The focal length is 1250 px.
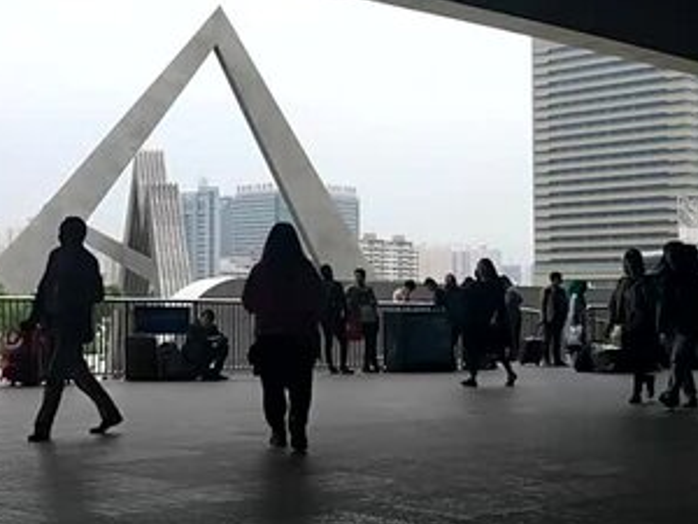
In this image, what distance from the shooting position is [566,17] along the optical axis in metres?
16.5

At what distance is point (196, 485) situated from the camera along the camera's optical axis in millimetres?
7075

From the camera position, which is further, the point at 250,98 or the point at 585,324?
the point at 250,98

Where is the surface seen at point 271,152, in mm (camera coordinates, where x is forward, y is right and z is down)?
(32603, -2030, -2848)

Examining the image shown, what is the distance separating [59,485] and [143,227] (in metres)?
30.8

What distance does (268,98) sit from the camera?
3319 centimetres

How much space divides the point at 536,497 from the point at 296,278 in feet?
9.06

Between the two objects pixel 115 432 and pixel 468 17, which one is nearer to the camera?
pixel 115 432

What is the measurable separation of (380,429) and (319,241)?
21921 millimetres

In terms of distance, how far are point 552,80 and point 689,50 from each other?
2994 centimetres

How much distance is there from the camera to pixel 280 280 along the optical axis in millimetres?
8962

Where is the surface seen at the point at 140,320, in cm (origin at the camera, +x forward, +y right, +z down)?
(1822, -305, 86)

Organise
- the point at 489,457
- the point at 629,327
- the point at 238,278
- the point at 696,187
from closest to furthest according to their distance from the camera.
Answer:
the point at 489,457, the point at 629,327, the point at 238,278, the point at 696,187

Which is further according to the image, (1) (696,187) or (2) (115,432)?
(1) (696,187)

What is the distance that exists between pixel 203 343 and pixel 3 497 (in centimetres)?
1157

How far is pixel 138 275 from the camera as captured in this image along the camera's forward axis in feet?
114

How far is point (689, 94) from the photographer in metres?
43.3

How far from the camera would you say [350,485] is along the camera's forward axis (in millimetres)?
7200

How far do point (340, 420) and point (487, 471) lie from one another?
3.66 metres

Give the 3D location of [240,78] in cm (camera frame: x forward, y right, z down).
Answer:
(3289, -285, -486)

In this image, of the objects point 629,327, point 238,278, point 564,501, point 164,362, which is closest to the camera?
point 564,501

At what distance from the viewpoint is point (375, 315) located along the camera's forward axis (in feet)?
67.2

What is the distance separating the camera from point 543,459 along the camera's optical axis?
8.59 meters
